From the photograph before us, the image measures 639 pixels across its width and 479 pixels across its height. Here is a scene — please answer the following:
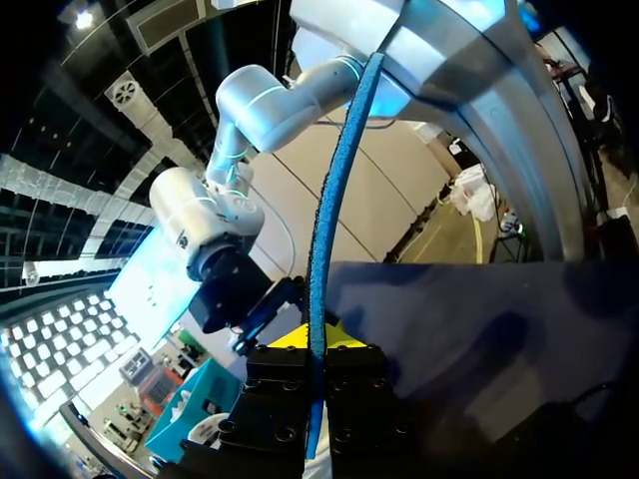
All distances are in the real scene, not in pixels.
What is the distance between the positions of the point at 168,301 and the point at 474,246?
7.868 ft

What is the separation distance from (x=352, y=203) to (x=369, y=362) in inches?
90.70

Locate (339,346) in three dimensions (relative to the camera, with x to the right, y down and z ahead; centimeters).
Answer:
(1.0, 4.5, 8.6)

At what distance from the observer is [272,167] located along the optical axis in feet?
6.94

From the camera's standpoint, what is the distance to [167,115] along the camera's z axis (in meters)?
3.03

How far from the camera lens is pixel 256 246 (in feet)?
7.31

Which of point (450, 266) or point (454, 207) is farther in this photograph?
point (454, 207)

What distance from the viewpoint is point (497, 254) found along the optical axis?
0.69 meters

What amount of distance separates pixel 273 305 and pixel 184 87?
17.063 ft

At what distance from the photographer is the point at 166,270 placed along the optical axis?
1.30 meters

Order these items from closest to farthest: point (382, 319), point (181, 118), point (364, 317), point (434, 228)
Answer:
point (382, 319)
point (364, 317)
point (434, 228)
point (181, 118)

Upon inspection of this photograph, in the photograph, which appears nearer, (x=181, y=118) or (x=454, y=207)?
(x=454, y=207)

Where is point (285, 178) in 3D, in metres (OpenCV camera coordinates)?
(-0.348, -0.704, 2.148)

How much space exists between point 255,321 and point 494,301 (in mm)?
307

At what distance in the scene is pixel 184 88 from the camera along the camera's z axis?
9.572 ft

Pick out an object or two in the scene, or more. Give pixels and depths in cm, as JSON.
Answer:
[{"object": "insole", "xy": [324, 230], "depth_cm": 7.8}]

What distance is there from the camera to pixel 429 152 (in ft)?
7.76

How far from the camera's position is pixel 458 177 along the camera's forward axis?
1.84 meters
